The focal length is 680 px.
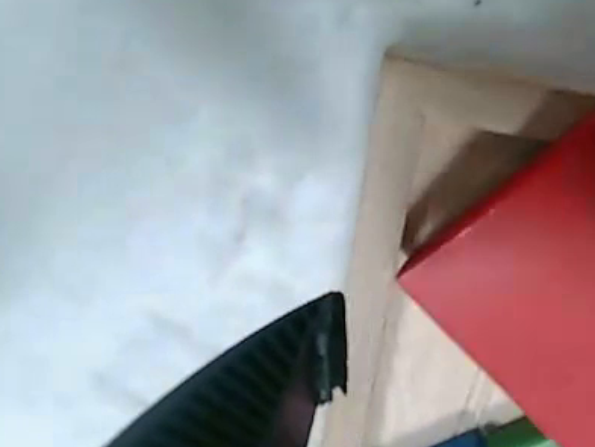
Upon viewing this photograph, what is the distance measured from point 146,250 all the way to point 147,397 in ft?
0.144

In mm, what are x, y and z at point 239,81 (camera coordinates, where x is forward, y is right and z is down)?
(127, -11, -26)

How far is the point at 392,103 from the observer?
121 mm

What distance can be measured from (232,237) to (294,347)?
0.143ft

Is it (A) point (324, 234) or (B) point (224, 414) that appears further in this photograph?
(A) point (324, 234)

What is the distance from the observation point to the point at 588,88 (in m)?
0.112

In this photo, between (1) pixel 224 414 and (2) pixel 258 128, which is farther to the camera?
(2) pixel 258 128

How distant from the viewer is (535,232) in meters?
0.108

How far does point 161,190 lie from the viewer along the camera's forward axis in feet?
0.470

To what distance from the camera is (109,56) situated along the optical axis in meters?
0.130

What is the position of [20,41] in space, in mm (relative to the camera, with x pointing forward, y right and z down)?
(132, -50, -34)

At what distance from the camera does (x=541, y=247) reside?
10.9 cm

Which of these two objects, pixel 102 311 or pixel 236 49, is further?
pixel 102 311

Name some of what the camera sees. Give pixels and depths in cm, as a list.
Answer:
- square wooden tray [371, 334]: 14.2 cm

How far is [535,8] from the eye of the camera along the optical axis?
0.356 ft

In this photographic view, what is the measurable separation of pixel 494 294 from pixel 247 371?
0.044 m

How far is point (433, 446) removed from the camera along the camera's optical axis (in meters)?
0.157

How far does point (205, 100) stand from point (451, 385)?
0.080 metres
